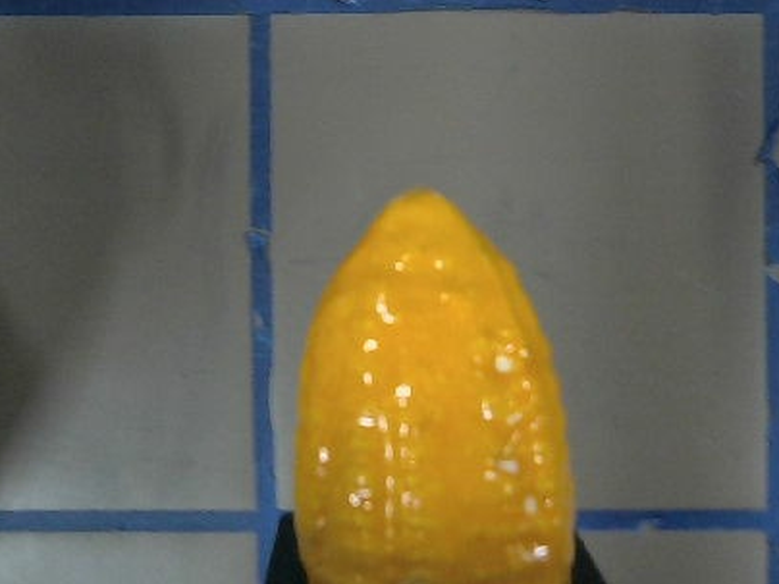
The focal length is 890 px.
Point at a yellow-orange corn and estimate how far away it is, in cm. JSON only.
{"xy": [436, 500], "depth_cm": 12.0}
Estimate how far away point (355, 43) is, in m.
0.41
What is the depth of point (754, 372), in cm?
41.2
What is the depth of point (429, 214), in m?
0.14
